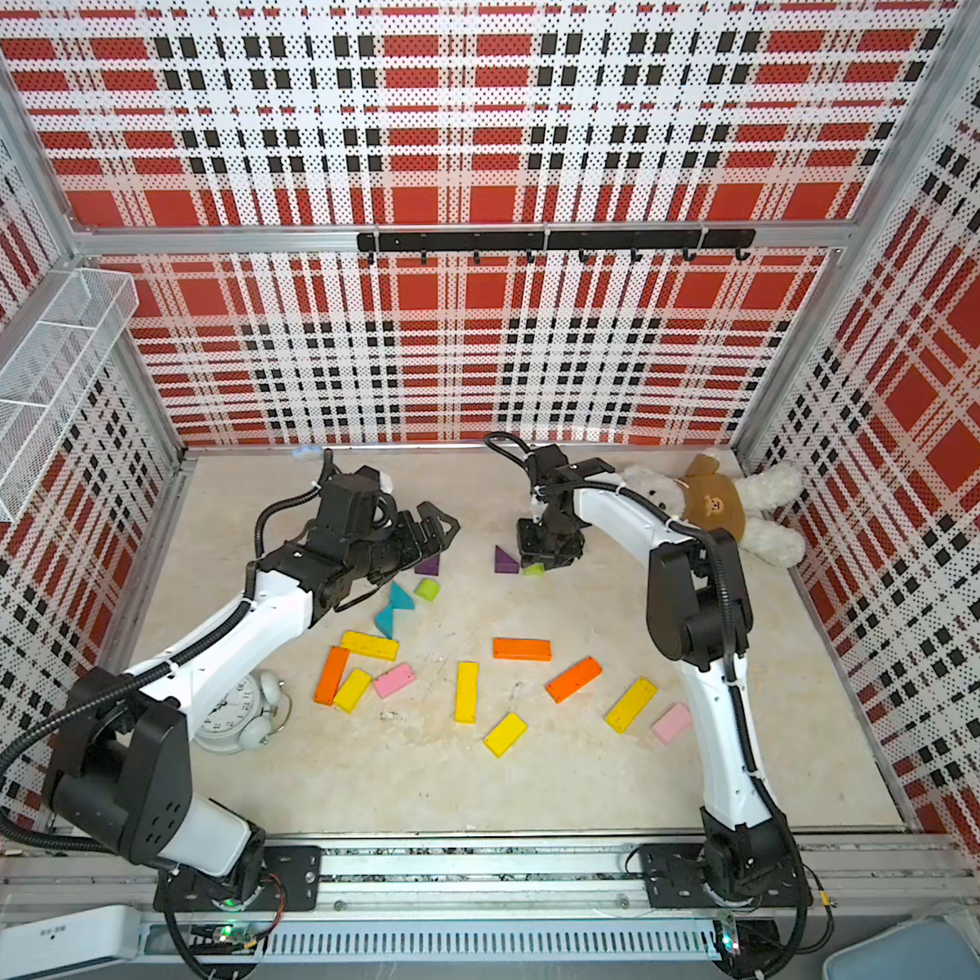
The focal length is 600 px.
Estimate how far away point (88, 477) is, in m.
0.985
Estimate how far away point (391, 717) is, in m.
0.887
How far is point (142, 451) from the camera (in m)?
1.182
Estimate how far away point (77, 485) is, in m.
0.950
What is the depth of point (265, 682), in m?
0.865
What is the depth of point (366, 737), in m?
0.869
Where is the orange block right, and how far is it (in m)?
(565, 684), 0.909 m
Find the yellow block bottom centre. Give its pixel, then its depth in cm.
(501, 741), 84.6 cm
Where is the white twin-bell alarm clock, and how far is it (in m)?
(251, 712), 0.840 m
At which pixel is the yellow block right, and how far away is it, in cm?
(629, 706), 88.5 cm
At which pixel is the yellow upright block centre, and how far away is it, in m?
(467, 713), 0.877 m
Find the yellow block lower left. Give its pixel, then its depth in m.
(357, 683), 0.904 m
